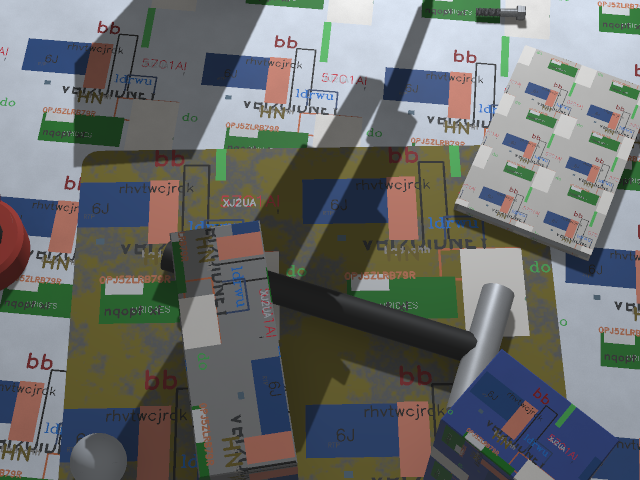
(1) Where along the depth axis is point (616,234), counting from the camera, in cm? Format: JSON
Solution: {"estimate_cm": 104.9}
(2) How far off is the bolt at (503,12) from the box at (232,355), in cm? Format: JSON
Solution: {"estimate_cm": 51.7}
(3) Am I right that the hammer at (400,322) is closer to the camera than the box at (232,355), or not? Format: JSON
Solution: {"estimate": false}
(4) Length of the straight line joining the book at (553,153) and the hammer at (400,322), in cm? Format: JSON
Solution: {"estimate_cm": 21.3}
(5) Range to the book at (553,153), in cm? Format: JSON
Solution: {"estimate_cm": 106.9}
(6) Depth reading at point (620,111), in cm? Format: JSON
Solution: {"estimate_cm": 108.8}
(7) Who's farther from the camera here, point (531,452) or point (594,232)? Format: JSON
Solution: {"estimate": "point (594,232)"}
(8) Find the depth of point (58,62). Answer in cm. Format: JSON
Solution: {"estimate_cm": 112.4}
